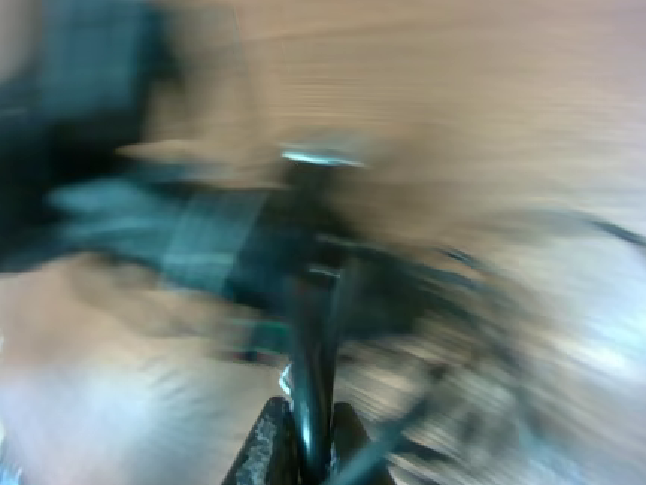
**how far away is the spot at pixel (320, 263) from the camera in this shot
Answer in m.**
~0.224 meters

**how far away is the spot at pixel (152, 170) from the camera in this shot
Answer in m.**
~0.219 meters

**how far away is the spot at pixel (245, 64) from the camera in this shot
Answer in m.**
~0.519 meters

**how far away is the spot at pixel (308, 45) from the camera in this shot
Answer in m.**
~0.463 meters

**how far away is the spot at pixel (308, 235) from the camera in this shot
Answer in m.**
~0.225 meters

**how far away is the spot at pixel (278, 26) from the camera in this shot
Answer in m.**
~0.496 meters

